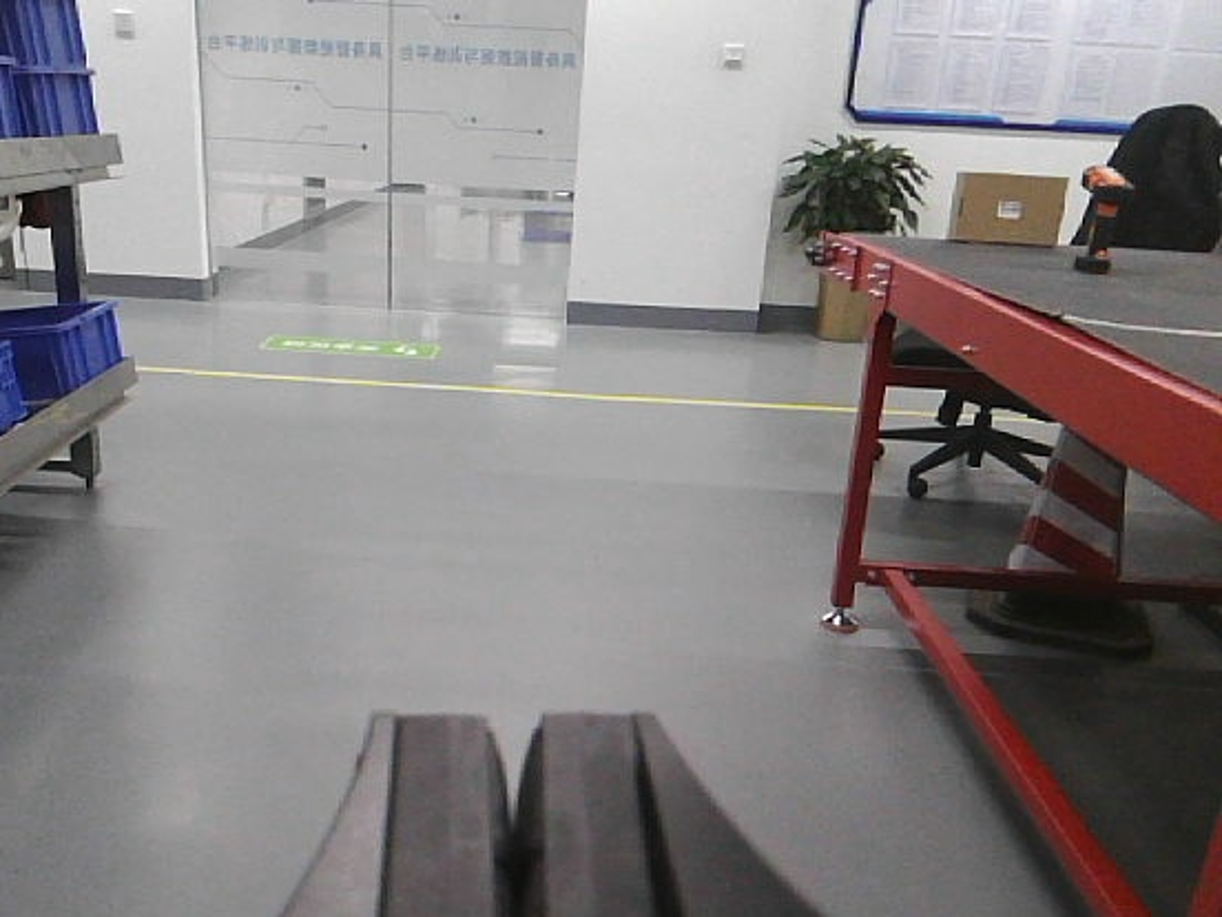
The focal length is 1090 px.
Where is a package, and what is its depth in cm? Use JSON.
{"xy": [997, 209], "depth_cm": 252.3}
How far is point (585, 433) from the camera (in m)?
3.70
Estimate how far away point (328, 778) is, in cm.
174.6
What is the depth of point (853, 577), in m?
2.33
